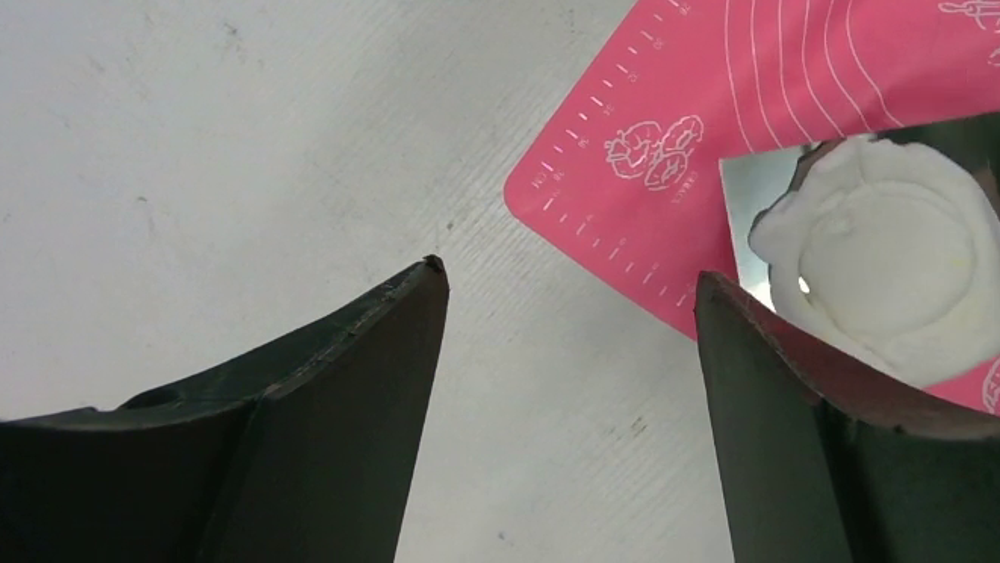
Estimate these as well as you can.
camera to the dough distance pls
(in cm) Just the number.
23
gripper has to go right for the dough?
yes
